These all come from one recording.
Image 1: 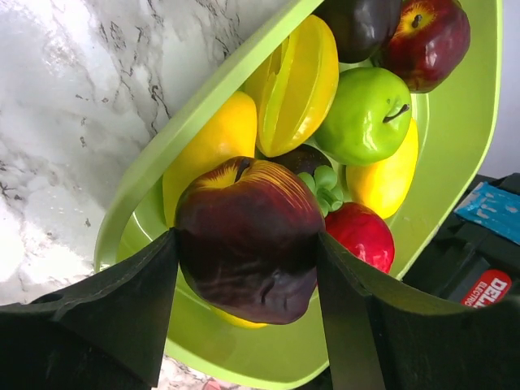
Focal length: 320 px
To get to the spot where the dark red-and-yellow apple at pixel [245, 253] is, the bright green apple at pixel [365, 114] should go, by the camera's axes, 81 millimeters to the left, 82 millimeters down and 96 millimeters back.
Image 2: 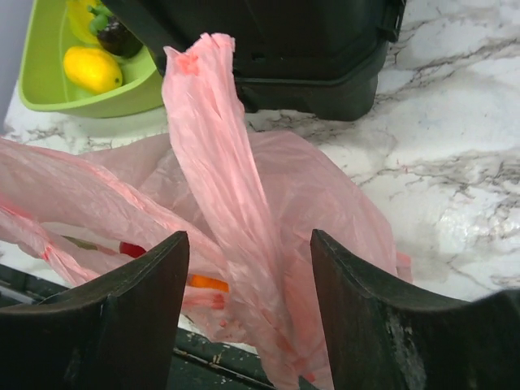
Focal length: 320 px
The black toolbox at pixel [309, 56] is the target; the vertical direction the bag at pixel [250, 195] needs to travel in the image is up.
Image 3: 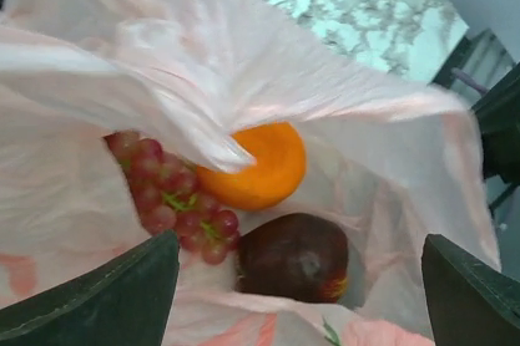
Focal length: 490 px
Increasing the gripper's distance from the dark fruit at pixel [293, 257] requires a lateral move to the right.
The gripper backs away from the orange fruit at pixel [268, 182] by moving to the right.
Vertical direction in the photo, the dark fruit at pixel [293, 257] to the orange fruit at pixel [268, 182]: up.
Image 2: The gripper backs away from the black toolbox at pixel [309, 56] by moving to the left.
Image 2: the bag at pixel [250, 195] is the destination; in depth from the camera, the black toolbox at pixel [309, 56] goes closer
